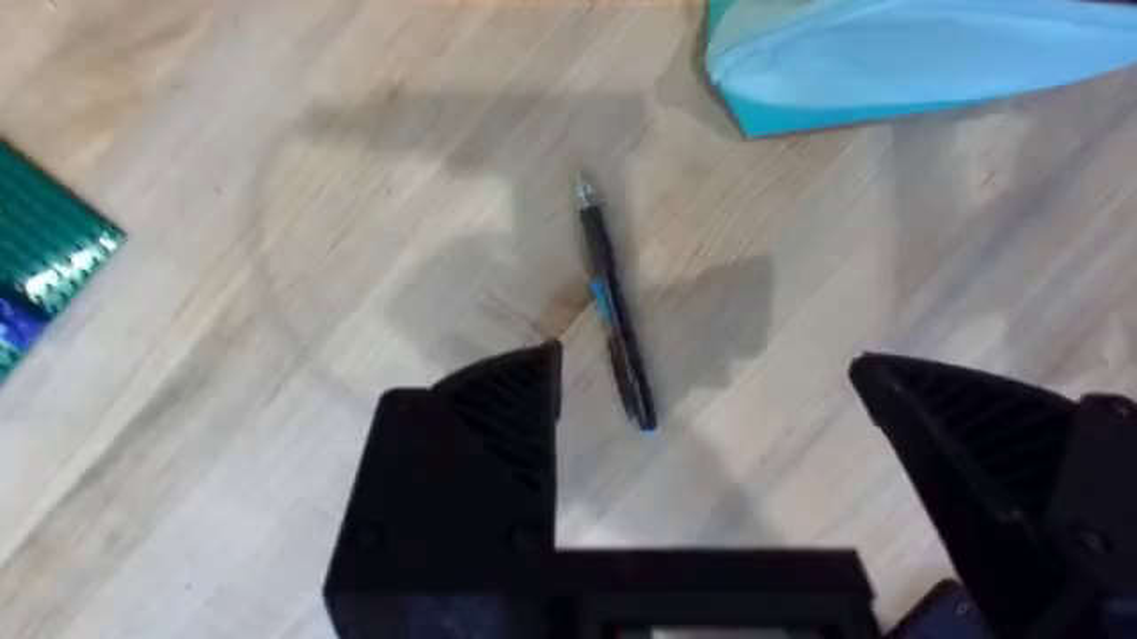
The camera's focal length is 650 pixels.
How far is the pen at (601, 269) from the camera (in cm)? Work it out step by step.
Actual span ~ 13.9 cm
Edge pixels: (578, 180), (644, 431)
Apparent span = sqrt((644 - 578)**2 + (431 - 180)**2) = 260 px
Depth = focal length * actual span / apparent span = 650 * 13.9 / 260 = 34.8 cm
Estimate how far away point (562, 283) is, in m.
0.34
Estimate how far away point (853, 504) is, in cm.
38.6
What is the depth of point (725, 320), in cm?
35.8
